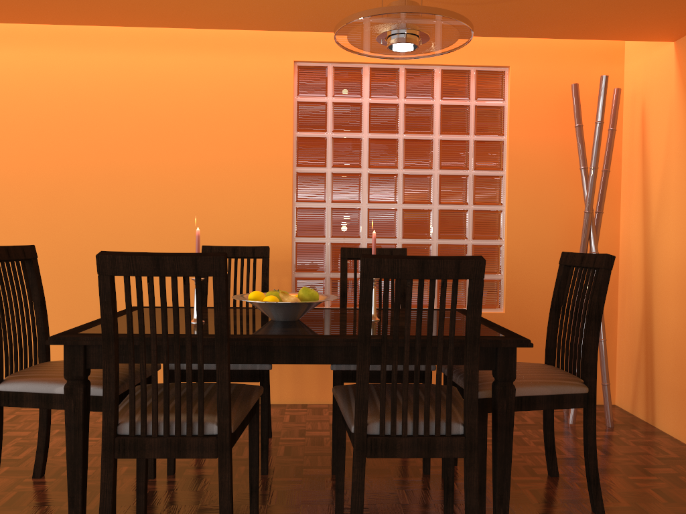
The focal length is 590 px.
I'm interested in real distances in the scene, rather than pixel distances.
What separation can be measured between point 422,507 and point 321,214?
155 centimetres

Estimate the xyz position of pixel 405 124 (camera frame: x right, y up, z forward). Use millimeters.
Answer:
(316, 670, 2994)

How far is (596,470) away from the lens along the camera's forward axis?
71.7 inches

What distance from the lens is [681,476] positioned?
212 cm

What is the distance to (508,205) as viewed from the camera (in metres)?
3.01

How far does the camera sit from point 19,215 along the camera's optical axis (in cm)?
291

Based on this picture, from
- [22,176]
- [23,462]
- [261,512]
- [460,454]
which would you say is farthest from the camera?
[22,176]

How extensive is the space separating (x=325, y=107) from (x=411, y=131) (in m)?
0.45

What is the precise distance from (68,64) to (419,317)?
2.41 metres

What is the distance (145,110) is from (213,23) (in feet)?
2.25

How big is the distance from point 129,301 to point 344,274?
1244mm

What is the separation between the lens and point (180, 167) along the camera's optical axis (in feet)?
9.62

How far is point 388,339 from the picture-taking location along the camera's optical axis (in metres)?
1.55

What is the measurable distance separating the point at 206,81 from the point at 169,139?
1.11ft

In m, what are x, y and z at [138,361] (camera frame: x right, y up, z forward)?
(-0.54, -0.27, 1.57)

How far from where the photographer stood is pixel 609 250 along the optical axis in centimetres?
304

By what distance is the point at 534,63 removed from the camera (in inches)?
118

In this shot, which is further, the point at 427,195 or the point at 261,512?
the point at 427,195

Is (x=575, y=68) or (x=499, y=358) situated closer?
(x=499, y=358)

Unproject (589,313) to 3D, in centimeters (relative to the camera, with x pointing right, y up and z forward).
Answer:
(76, -18, 184)

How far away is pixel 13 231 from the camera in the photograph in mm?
2909

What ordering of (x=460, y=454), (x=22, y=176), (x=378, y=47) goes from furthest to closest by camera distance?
(x=22, y=176), (x=378, y=47), (x=460, y=454)

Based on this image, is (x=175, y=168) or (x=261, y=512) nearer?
(x=261, y=512)
